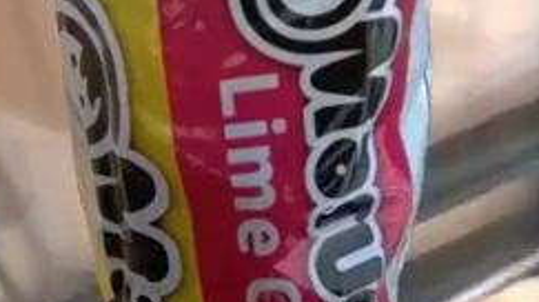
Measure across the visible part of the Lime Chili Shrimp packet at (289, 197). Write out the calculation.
Real size ~ 3.6 cm
Edges: (85, 197), (415, 197)
Size in the image = 415 - 85 = 330 px
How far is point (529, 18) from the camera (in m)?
0.315
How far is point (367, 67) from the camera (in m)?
0.068
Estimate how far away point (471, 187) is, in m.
0.342
